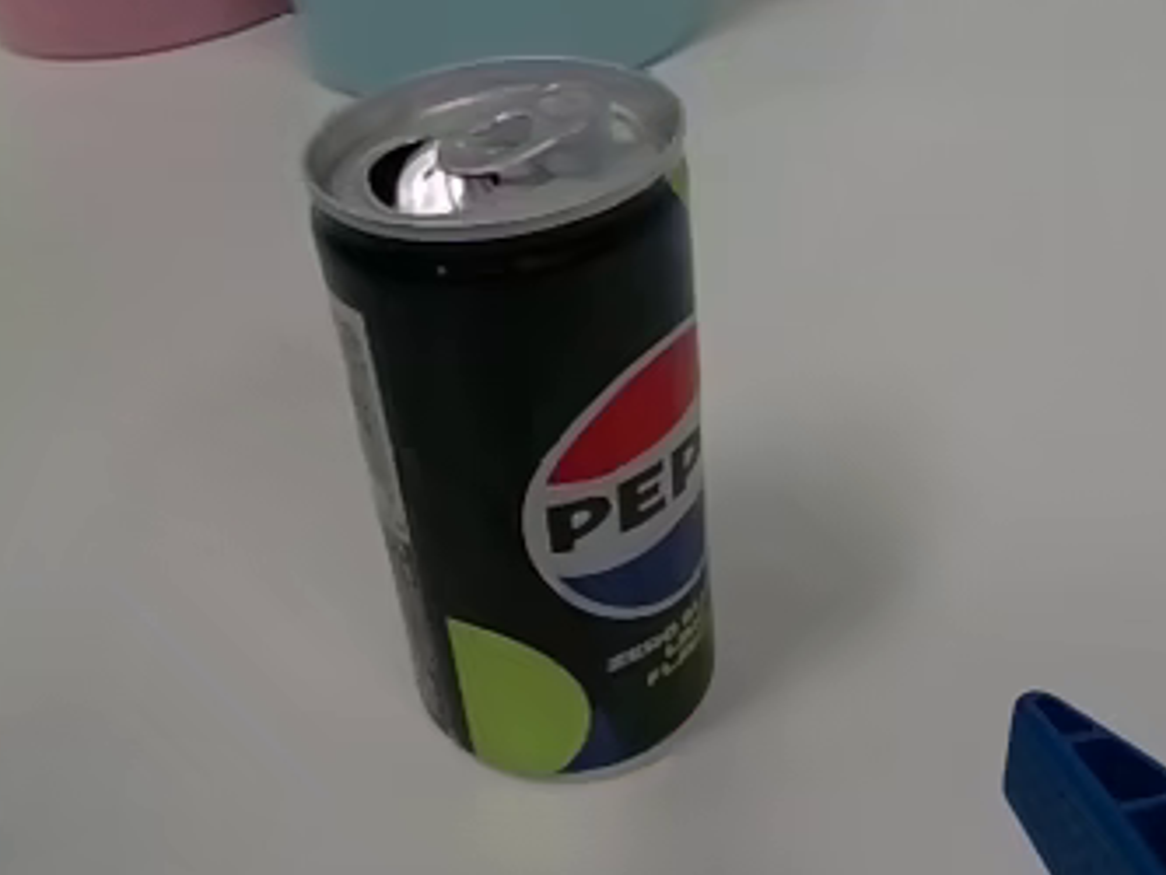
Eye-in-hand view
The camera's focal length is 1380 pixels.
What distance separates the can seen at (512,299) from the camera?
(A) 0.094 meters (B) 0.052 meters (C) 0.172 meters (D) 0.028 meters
C
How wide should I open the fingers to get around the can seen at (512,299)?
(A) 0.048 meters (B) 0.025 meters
A
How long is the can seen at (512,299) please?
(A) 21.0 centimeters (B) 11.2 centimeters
B
